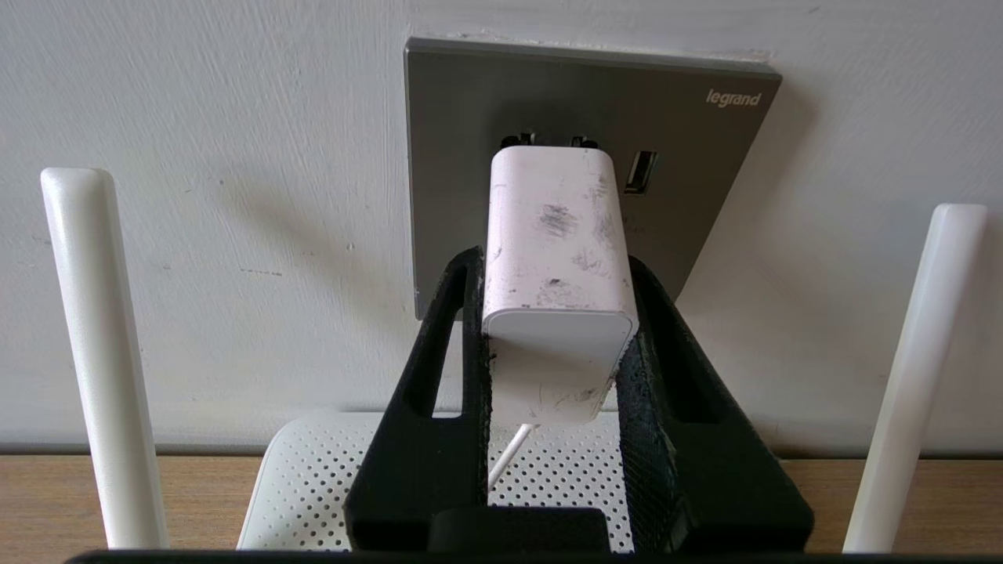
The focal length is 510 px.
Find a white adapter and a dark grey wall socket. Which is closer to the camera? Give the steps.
White adapter: at (559, 287), depth ≈ 9.8 cm
Dark grey wall socket: at (670, 112), depth ≈ 12.3 cm
Compare the depths: 9.8 < 12.3
Answer: white adapter
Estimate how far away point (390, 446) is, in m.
0.078
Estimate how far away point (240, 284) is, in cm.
16.9
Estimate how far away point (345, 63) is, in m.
0.120
